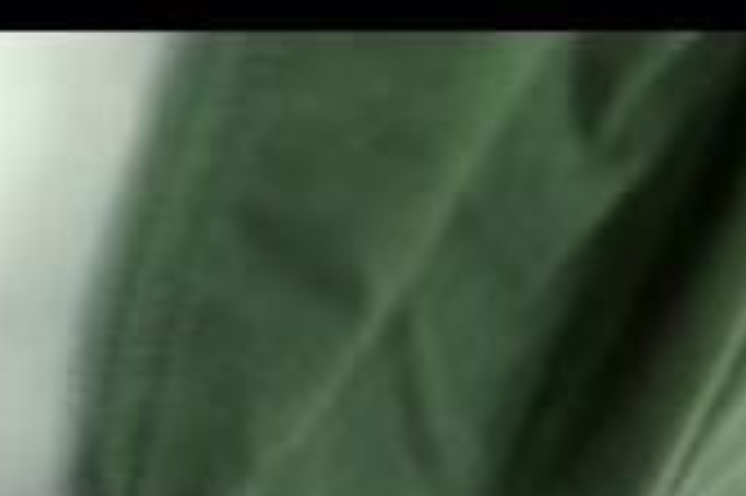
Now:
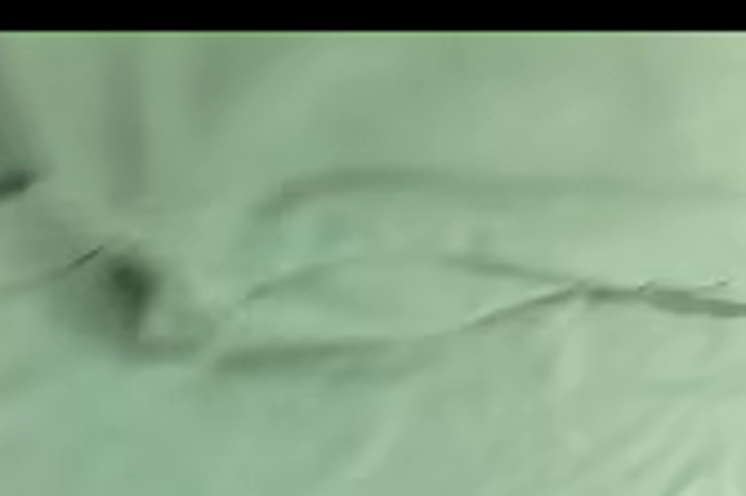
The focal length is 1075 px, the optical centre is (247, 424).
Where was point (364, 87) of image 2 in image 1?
out of view
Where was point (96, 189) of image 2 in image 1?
out of view
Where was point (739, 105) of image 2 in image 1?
out of view
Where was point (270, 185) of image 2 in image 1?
out of view
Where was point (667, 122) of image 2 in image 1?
out of view
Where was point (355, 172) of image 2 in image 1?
out of view
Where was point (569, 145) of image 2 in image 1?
out of view
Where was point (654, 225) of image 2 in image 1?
out of view
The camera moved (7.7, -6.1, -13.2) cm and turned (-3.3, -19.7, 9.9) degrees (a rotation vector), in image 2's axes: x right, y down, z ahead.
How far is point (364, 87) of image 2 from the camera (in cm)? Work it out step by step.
In image 1: out of view, so can't triangulate
Estimated depth ~ 26.4 cm
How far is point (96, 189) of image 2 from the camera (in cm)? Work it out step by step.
In image 1: out of view, so can't triangulate
Estimated depth ~ 24.1 cm
